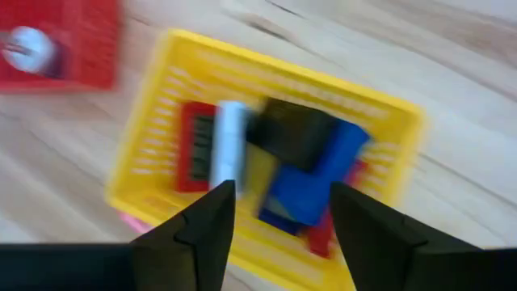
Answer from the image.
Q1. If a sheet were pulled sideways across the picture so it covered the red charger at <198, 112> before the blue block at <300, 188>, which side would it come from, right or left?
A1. left

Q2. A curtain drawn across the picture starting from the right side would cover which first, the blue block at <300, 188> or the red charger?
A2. the blue block

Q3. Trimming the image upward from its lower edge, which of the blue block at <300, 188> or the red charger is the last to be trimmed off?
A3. the red charger

